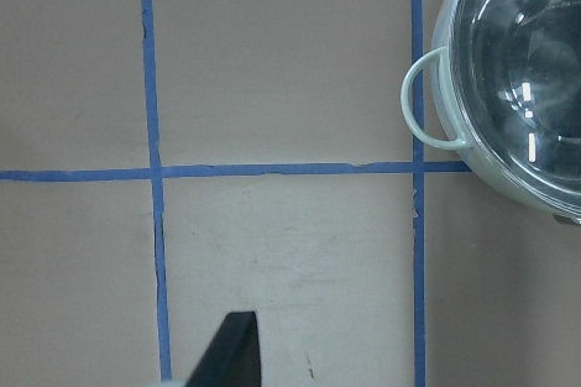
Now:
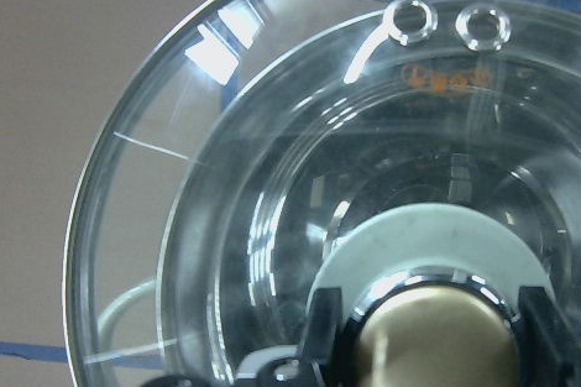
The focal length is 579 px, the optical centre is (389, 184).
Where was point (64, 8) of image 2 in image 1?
out of view
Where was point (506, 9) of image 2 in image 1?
out of view
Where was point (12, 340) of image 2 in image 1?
[292, 161]
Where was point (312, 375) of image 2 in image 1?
on the gripper
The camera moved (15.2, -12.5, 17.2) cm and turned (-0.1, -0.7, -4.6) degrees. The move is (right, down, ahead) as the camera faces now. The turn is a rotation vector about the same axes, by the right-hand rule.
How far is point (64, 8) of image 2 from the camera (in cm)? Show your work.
Match in image 1: out of view, so can't triangulate
Estimated depth ≈ 33.6 cm
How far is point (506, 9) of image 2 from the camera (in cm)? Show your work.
Match in image 1: out of view, so can't triangulate
Estimated depth ≈ 18.5 cm
